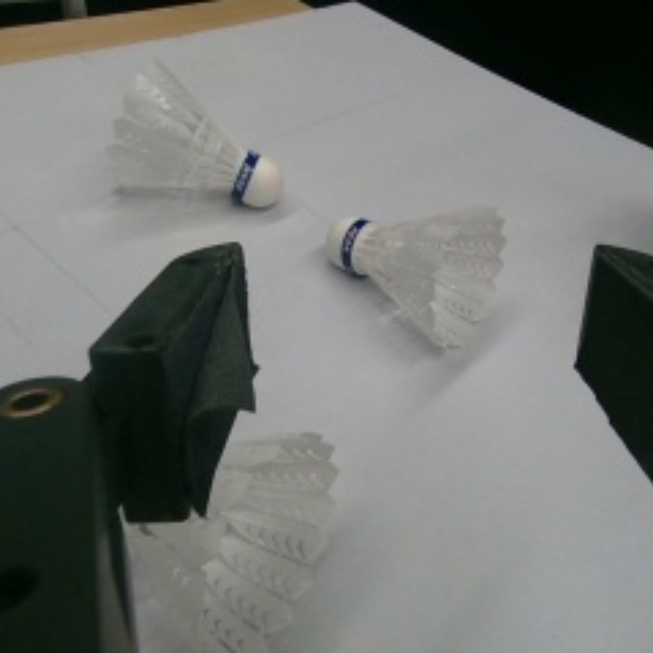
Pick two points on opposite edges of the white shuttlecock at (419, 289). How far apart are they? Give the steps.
True span ≈ 4.6 cm
Edge pixels: (414, 221), (423, 329)
Apparent span = √((423 - 414)² + (329 - 221)²) = 108 px
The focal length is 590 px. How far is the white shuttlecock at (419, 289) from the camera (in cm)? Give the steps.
Depth = focal length × true span / apparent span = 590 × 4.6 / 108 = 25.1 cm
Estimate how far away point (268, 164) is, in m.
0.297
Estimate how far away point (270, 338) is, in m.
0.248
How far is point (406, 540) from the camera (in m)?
0.196
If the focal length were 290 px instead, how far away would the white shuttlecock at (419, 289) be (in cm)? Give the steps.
Depth = focal length × true span / apparent span = 290 × 4.6 / 108 = 12.4 cm
